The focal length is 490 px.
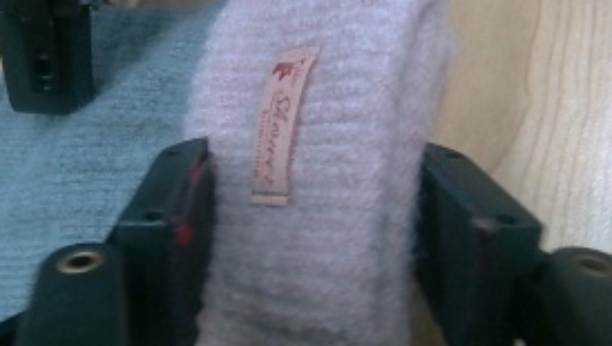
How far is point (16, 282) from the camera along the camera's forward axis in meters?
0.127

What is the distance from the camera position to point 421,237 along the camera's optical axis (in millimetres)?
90

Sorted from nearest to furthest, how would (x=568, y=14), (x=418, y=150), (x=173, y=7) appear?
(x=418, y=150) → (x=568, y=14) → (x=173, y=7)

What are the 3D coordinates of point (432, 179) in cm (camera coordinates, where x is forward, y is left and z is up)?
(8.5, -2.1, -0.1)

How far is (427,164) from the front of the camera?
89mm

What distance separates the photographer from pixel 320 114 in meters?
0.101

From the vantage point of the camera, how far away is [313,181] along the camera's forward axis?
0.098 metres

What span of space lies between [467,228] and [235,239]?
41 millimetres

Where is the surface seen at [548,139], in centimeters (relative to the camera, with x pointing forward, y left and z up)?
(10.9, -5.2, 0.7)

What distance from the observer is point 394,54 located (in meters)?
0.087

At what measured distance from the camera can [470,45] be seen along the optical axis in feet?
0.409

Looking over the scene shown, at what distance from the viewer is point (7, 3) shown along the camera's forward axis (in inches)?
4.39

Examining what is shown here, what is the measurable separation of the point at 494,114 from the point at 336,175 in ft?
0.154

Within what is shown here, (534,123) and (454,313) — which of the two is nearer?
(454,313)

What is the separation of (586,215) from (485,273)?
0.043 meters

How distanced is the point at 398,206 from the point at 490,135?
0.135 ft

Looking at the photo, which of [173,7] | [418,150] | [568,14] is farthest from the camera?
[173,7]

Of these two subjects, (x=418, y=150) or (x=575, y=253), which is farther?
(x=418, y=150)

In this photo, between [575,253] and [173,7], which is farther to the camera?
[173,7]

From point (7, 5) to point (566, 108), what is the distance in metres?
0.133

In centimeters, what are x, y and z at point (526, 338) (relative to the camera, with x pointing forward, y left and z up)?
(7.1, -3.1, -2.3)

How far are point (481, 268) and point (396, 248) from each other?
17 millimetres

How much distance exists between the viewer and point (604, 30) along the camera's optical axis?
11.4 cm
